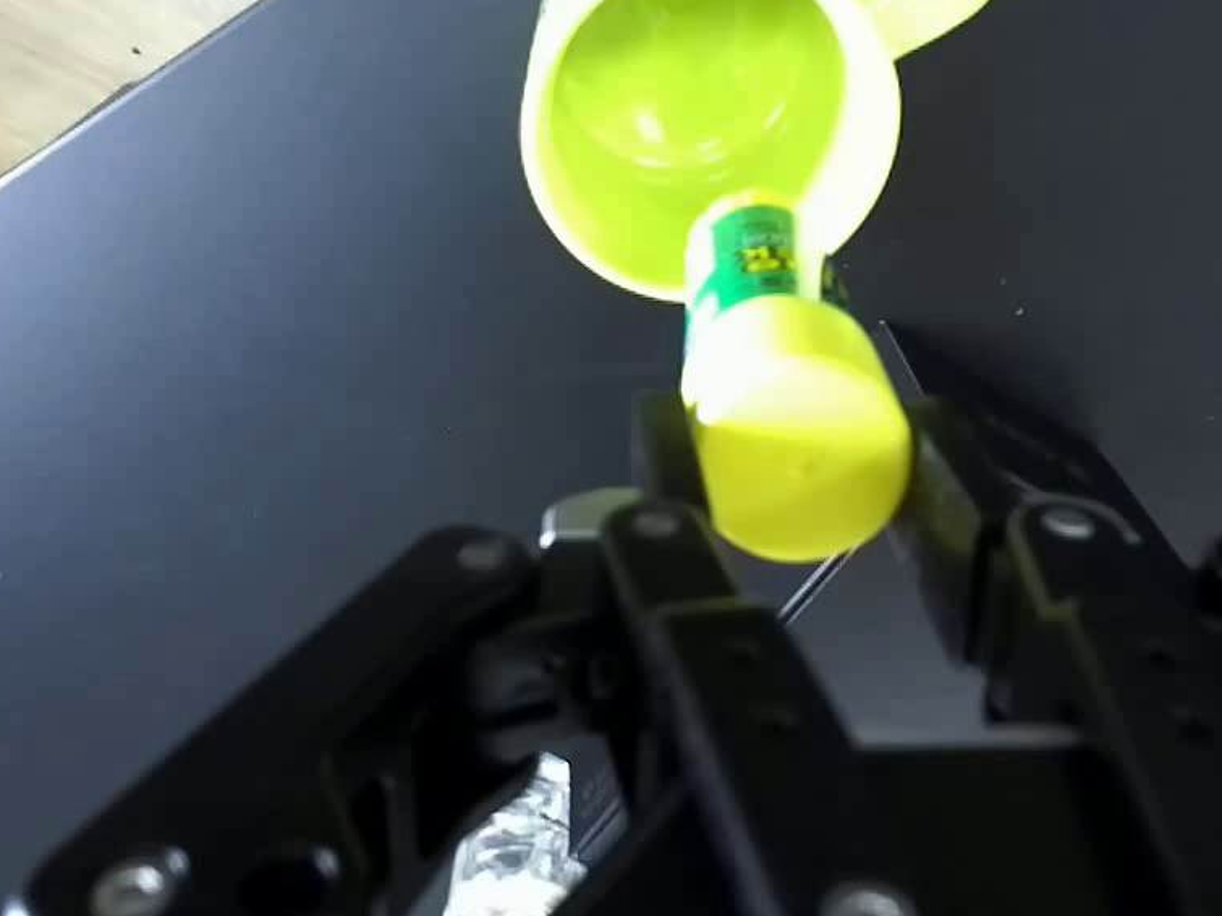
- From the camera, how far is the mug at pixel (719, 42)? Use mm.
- 338 millimetres.
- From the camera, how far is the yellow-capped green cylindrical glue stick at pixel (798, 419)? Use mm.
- 158 millimetres.
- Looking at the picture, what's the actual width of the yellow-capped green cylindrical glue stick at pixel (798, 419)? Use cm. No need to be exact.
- 3 centimetres.
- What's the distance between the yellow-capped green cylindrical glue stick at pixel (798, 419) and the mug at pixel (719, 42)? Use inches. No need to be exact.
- 8 inches.
